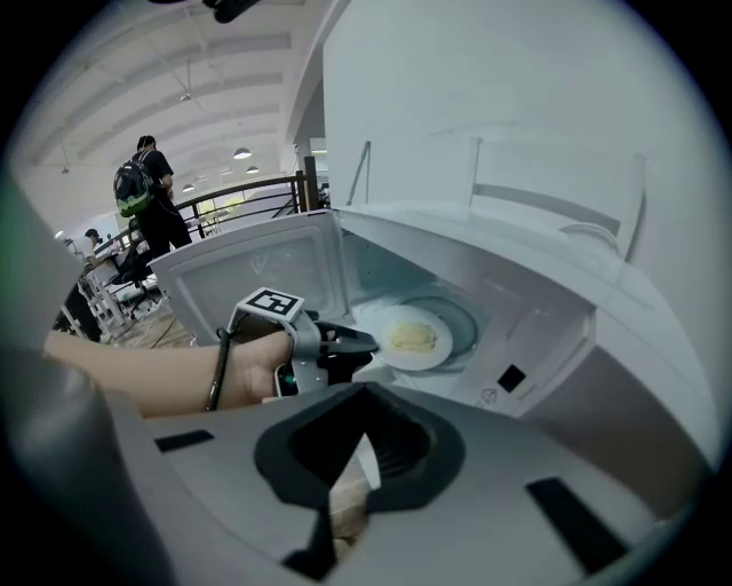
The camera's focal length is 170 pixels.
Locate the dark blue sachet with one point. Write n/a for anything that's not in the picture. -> n/a
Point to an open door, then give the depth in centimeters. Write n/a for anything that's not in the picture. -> [264, 269], 28.0 centimetres
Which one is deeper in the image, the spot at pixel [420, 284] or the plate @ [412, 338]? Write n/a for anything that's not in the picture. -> the spot at pixel [420, 284]
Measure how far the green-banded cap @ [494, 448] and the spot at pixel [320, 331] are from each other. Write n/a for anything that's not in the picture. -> n/a
